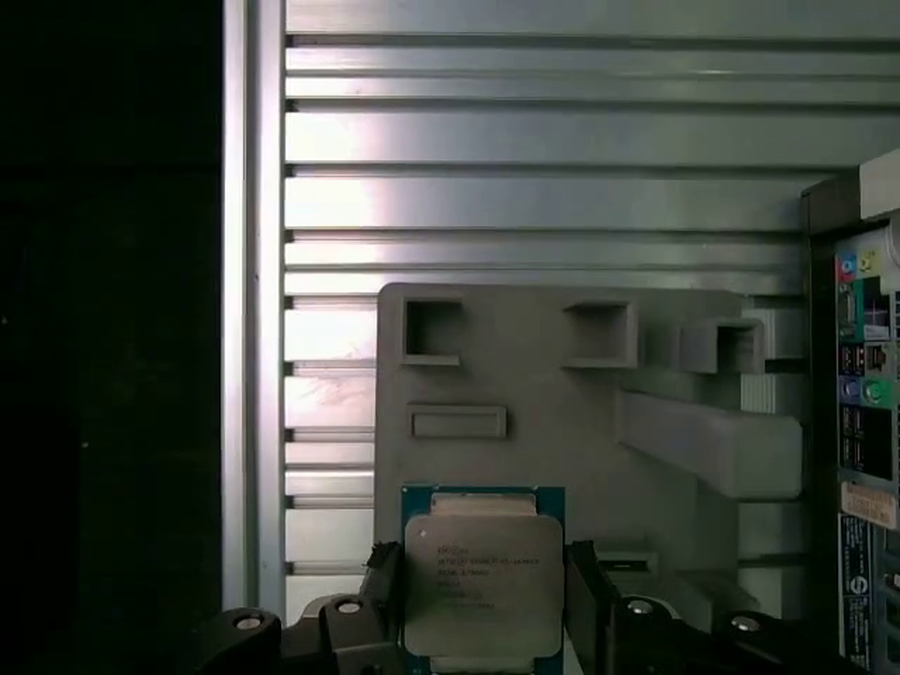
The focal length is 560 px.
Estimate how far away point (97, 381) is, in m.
1.141
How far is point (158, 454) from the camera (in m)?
1.138
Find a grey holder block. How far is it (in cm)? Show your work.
Location: (746, 456)
Opposite edges: (703, 482), (715, 408)
Size in pixels = √((715 - 703)² + (482 - 408)²) = 75 px
Actual size ≈ 2.8 cm
Depth = focal length · actual size / size in pixels = 560 · 2.8 / 75 = 20.9 cm
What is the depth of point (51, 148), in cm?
113.0
